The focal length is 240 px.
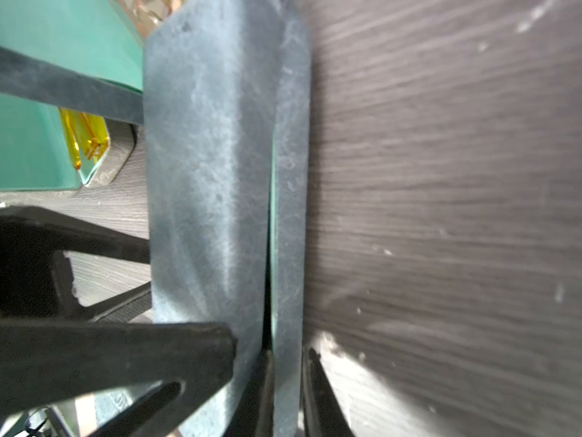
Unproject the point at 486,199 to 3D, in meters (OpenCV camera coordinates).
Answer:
(0.056, -0.005, 0.069)

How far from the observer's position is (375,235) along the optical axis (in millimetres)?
89

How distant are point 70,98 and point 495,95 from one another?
167 mm

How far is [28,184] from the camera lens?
0.568 ft

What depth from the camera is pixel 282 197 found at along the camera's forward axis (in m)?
0.08

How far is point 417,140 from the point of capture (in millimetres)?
78

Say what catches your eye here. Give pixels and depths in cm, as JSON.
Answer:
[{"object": "base wall", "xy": [291, 150], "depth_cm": 8.2}]

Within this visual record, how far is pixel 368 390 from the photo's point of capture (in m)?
0.10

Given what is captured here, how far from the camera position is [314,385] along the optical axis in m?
0.07

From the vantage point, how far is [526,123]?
6.3cm

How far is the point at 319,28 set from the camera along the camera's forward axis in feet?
0.30

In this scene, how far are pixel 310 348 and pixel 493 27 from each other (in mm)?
106

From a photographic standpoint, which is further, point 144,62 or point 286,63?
point 144,62

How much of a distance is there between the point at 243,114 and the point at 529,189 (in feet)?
0.26

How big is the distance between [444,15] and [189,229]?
0.10 meters

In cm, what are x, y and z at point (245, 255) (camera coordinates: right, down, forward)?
(-1.4, 1.1, 7.7)

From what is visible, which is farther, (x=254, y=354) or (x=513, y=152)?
(x=254, y=354)
